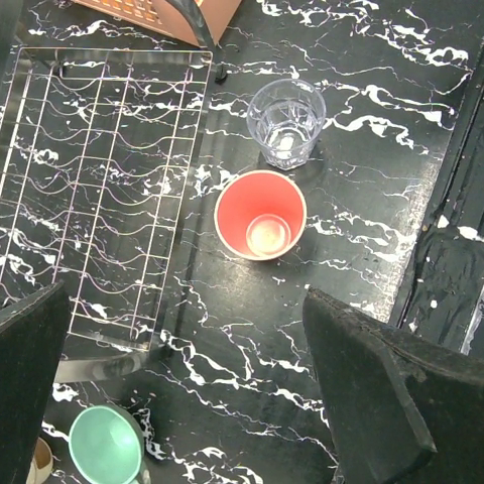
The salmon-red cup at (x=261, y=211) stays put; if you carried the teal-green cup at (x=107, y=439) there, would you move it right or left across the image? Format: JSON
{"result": "right"}
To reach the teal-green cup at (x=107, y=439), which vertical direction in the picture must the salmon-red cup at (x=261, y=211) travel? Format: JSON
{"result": "down"}
